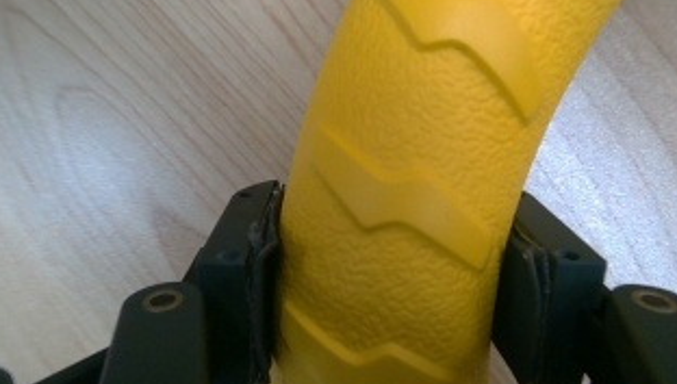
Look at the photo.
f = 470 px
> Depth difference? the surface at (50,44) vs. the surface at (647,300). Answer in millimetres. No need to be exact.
62
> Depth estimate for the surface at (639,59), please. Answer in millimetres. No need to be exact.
108
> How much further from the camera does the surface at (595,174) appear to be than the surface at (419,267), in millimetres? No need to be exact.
49
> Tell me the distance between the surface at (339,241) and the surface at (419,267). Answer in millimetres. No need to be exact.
11
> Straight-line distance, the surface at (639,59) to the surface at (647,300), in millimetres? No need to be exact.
68
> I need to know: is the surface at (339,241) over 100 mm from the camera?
nope
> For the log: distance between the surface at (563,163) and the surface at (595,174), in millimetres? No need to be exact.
8
